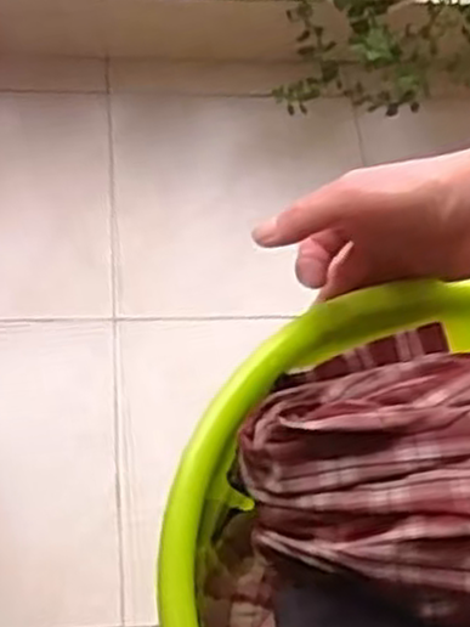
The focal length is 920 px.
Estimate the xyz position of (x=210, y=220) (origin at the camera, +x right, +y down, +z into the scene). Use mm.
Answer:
(-27, -104, 1021)

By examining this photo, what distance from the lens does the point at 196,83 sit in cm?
110.7

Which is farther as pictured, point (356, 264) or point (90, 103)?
point (90, 103)

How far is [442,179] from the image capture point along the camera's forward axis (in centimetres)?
42.6

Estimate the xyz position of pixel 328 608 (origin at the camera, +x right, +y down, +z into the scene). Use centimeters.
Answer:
(4.2, 13.3, 43.3)

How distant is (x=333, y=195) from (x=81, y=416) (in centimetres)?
50.9

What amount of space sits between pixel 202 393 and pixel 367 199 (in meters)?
0.510

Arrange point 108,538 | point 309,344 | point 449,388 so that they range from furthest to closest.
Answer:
point 108,538, point 309,344, point 449,388

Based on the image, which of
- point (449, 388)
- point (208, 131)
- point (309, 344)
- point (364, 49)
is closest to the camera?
point (449, 388)

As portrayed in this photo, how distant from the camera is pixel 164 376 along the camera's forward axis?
0.927 meters

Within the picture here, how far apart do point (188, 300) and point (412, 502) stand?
0.586 m

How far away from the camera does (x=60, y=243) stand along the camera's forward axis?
3.201ft

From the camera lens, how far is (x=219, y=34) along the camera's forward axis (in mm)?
1090

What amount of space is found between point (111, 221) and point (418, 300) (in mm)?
539

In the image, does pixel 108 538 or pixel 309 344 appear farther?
pixel 108 538

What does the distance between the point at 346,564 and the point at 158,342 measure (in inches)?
21.33

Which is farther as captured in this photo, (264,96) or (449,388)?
(264,96)

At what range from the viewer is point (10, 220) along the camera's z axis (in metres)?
0.974

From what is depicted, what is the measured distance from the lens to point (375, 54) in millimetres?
959

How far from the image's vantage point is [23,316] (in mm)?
933

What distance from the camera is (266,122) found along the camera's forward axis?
1.082m

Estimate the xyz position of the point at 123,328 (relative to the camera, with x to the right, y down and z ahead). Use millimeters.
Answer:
(-115, 15, 943)

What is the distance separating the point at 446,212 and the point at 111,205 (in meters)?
0.626
